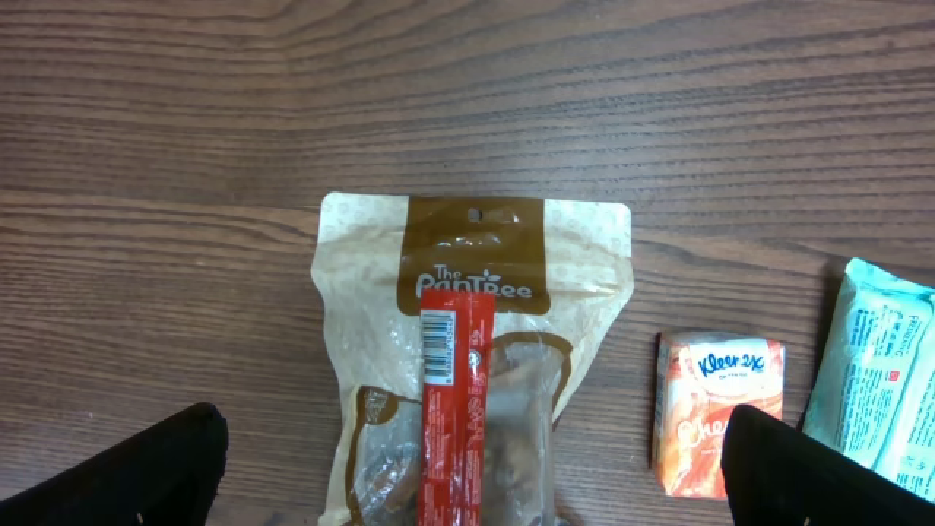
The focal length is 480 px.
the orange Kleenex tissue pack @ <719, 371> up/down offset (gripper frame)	Down: 6.8 cm.
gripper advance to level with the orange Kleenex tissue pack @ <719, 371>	10.3 cm.
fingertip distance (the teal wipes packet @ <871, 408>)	22.6 cm.
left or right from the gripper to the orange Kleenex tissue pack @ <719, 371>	Right.
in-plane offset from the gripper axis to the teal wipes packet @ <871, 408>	Right: 18.7 cm, down: 8.3 cm.
